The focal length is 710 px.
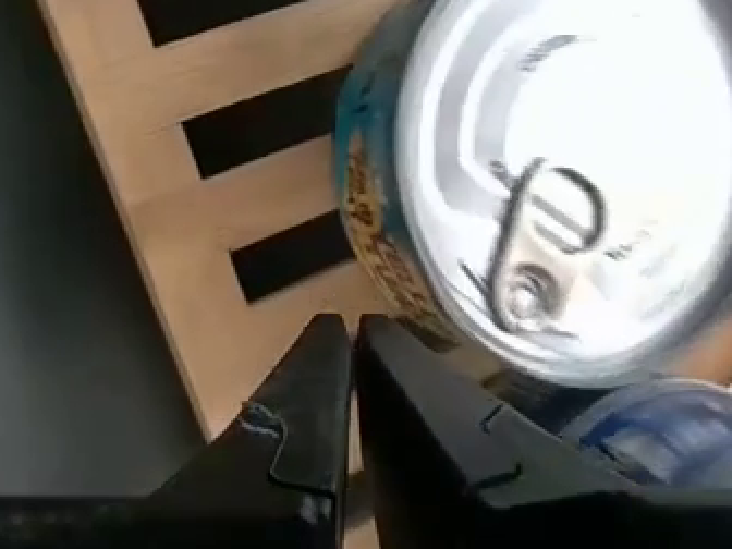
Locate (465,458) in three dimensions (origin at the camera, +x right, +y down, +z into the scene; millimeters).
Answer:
(9, 16, 66)

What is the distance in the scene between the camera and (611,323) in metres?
0.131

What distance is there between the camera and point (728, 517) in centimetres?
3.7

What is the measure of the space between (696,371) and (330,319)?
5.31 inches

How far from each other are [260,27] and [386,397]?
8.8 centimetres

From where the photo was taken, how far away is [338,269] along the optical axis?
153mm

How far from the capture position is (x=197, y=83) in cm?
13.6

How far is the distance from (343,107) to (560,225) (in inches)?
1.89

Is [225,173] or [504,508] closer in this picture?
[504,508]

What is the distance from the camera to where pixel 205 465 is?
63 millimetres

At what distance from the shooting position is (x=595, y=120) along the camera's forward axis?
12.7 cm

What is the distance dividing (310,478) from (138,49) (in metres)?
0.101

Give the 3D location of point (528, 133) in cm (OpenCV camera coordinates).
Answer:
(2.7, -2.4, 12.3)

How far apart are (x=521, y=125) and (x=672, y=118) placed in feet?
0.099

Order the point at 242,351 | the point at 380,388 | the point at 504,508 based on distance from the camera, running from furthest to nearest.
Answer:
1. the point at 242,351
2. the point at 380,388
3. the point at 504,508

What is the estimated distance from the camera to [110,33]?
0.423 ft

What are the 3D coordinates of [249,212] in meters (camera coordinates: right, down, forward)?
(-0.024, -0.013, 0.144)

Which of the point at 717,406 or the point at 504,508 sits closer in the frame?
the point at 504,508

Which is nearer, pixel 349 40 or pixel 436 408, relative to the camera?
pixel 436 408

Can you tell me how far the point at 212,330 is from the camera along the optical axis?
14.3cm

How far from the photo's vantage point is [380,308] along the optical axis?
157 mm

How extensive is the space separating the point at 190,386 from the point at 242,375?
1.1 centimetres

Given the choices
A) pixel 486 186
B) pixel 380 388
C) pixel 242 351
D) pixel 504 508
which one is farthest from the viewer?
pixel 242 351
